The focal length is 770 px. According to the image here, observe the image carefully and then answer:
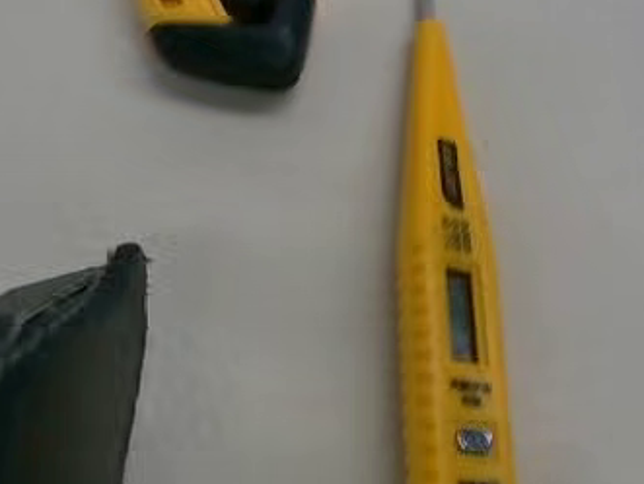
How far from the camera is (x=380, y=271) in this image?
0.143 meters

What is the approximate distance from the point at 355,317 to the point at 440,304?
0.016m

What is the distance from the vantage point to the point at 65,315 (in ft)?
0.240

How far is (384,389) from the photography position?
0.434 feet

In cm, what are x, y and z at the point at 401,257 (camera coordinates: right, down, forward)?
(1.5, 0.3, 14.3)

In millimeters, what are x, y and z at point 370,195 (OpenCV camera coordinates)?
(10, -9, 150)

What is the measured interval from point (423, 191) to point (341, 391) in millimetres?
41

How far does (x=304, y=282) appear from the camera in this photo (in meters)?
0.142

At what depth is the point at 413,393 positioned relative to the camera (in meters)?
0.128

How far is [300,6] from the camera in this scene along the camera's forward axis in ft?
0.526

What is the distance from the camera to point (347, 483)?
0.126 meters

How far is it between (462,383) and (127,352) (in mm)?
59

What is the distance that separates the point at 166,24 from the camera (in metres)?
0.160

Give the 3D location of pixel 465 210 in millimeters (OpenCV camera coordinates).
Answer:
(27, -6, 143)

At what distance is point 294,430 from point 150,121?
2.71 inches

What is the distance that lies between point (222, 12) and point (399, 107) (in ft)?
0.134

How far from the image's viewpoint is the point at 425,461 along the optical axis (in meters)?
0.122
